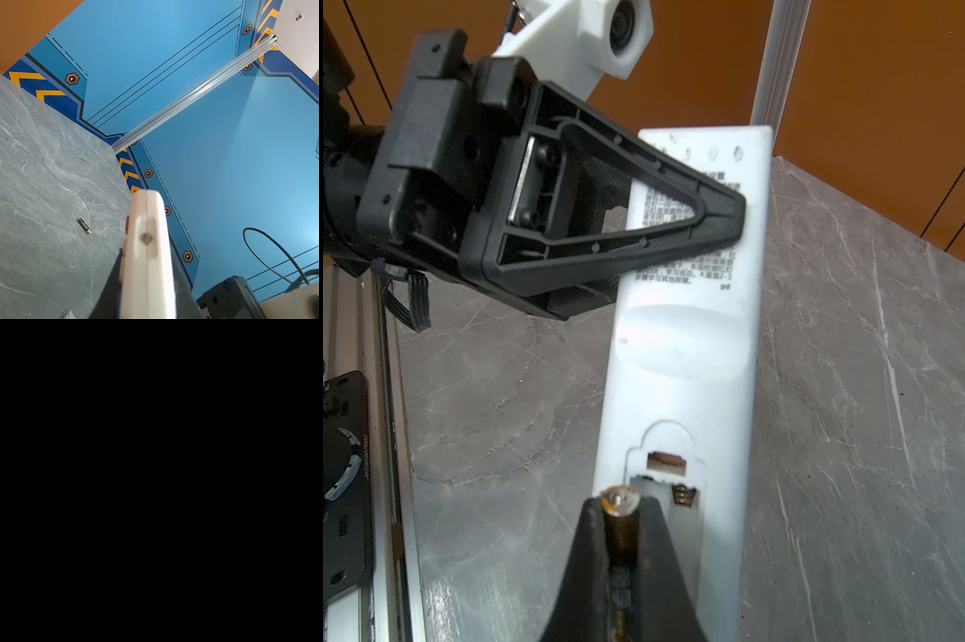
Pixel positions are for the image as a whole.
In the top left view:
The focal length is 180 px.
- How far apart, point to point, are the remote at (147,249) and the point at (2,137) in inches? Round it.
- Around 17 in.
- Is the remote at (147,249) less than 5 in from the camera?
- yes
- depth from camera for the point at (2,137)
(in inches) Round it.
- It's 13 in away.
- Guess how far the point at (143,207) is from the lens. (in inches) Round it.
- Somewhere near 3 in.
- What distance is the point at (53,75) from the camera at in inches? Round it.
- Somewhere near 21 in.
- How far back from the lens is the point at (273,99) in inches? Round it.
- That's 33 in.
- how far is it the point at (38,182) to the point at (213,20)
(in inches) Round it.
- Looks like 30 in.
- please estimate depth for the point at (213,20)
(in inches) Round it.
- 26 in.
